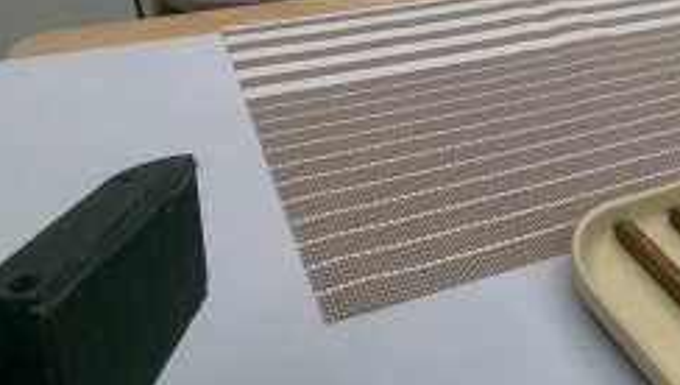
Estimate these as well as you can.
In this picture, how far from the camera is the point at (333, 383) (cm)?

17.7cm

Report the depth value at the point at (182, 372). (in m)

0.184m

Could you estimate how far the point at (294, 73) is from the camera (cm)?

33.1cm

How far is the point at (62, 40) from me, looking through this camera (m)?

0.426m

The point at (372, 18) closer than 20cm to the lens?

no

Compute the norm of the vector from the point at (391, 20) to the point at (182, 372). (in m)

0.269m

